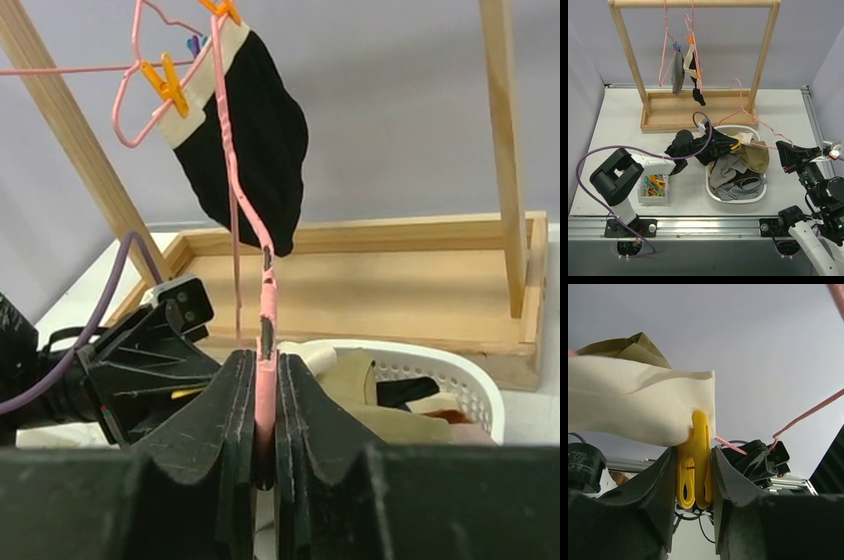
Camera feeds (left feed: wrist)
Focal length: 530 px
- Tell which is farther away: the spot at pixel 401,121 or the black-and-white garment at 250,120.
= spot at pixel 401,121
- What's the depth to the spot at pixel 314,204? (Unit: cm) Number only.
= 89.9
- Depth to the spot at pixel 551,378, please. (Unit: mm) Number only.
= 518
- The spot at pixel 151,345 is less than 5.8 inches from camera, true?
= No
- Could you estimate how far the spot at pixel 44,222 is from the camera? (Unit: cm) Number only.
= 96.8
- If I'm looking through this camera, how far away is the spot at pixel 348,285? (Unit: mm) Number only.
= 721
